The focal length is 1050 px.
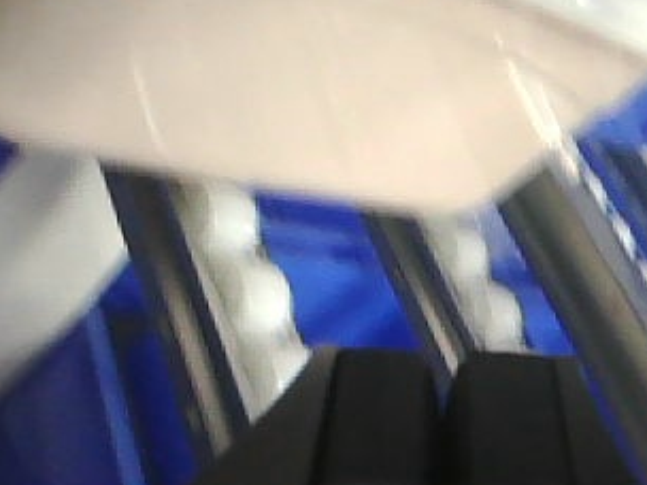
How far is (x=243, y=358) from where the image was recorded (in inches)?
14.38

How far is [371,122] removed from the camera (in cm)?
35.5

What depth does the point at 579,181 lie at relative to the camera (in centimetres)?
55.5

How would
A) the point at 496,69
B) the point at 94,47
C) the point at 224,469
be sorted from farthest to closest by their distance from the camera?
the point at 496,69 → the point at 94,47 → the point at 224,469

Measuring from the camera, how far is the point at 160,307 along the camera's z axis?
1.230 feet

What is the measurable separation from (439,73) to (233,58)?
78mm

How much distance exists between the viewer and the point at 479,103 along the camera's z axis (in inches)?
14.40

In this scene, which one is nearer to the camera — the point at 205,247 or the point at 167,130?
the point at 167,130

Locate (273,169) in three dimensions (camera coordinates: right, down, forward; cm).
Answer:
(-1.6, -2.4, 34.9)

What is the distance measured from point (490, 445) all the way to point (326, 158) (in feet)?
0.86

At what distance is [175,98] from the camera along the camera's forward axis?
0.994 ft

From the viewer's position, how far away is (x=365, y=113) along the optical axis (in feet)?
1.15

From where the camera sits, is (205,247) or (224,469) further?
(205,247)

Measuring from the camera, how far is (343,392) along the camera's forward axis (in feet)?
0.36

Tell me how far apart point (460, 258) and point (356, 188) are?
0.491ft

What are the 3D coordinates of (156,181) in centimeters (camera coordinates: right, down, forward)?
(-6.2, -2.3, 39.6)

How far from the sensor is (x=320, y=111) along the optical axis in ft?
1.11

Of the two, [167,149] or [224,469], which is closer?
[224,469]

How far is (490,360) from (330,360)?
1.8cm

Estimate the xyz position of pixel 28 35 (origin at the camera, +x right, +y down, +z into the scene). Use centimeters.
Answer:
(-7.5, -5.3, 27.5)

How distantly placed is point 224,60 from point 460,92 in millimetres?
96

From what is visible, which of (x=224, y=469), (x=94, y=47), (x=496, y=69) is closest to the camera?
(x=224, y=469)

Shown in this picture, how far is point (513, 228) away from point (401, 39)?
0.724 ft
